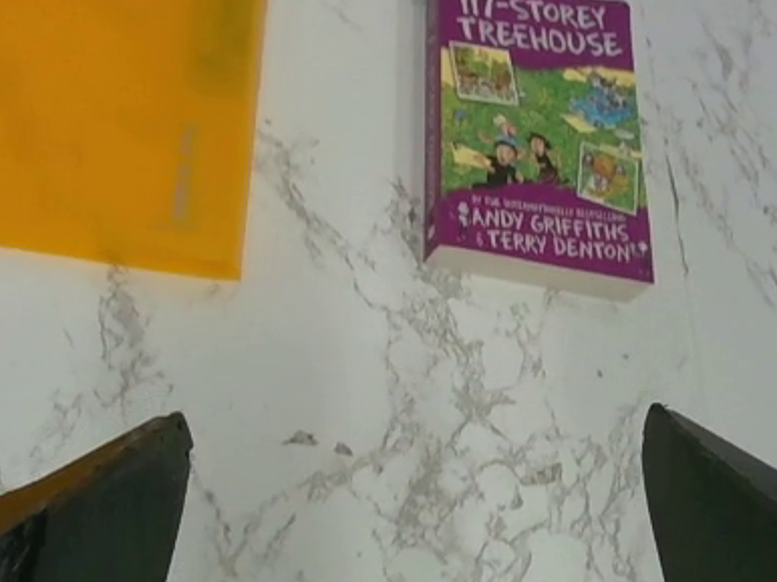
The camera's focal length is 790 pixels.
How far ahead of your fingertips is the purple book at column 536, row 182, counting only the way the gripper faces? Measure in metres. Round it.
0.26 m forward.

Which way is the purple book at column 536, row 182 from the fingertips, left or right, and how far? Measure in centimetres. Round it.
About 7 cm to the right.

